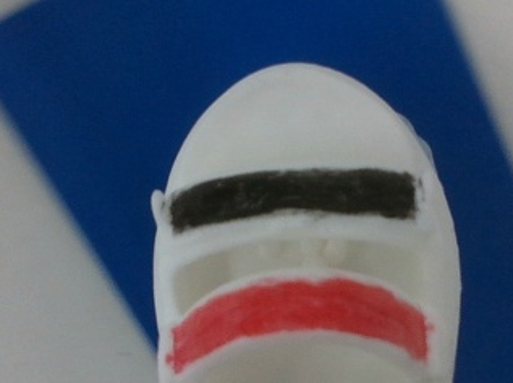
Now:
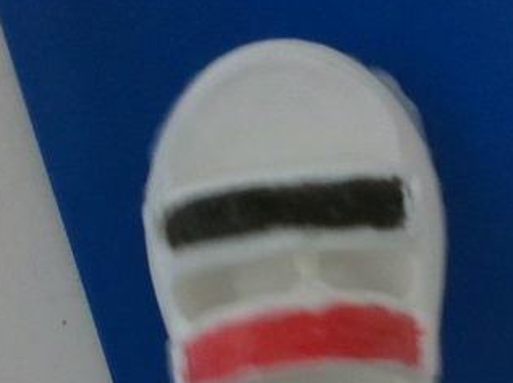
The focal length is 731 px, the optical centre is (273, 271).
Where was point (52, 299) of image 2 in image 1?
[113, 334]
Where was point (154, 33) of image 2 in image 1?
[150, 85]
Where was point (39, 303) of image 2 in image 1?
[102, 340]
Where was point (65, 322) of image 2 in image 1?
[128, 351]
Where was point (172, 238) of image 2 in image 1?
moved
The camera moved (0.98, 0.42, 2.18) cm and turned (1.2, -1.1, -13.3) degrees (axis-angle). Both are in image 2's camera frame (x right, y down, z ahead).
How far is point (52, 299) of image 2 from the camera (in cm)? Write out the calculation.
Match in image 1: (113, 334)
Lens distortion: small
With the camera's turn undone = (113, 334) rotated by (-1.2, 1.1, 13.3) degrees = (115, 312)
Parallax in x = 115 - 52 = 63 px
Pixels from centre = 115 - 273 = -158 px
Depth = (focal length · move right - pixels from centre · move ahead) / parallax = (731 · 0.98 - (-158) · 2.18) / 63 = (716.38 - (-344.44)) / 63 = 1060.82 / 63 = 16.8 cm
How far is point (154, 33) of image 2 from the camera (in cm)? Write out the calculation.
Match in image 1: (150, 85)
Lens distortion: small
With the camera's turn undone = (150, 85) rotated by (-1.2, 1.1, 13.3) degrees = (209, 80)
Parallax in x = 209 - 154 = 55 px
Pixels from centre = 209 - 273 = -64 px
Depth = (focal length · move right - pixels from centre · move ahead) / parallax = (731 · 0.98 - (-64) · 2.18) / 55 = (716.38 - (-139.52)) / 55 = 855.9 / 55 = 15.6 cm
